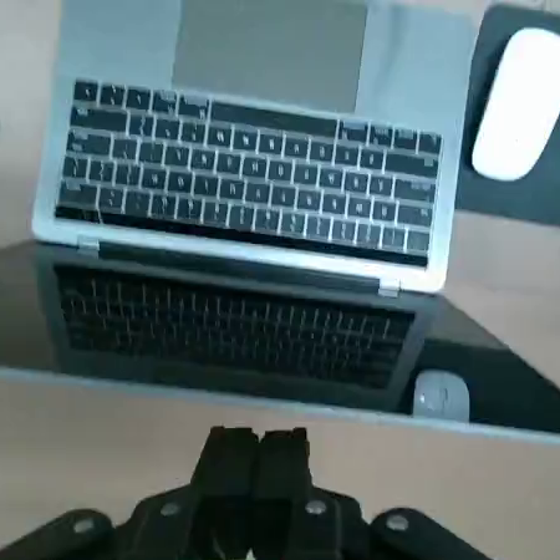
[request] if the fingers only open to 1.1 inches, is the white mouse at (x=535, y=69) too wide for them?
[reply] Yes.
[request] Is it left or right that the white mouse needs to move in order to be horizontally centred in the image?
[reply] left
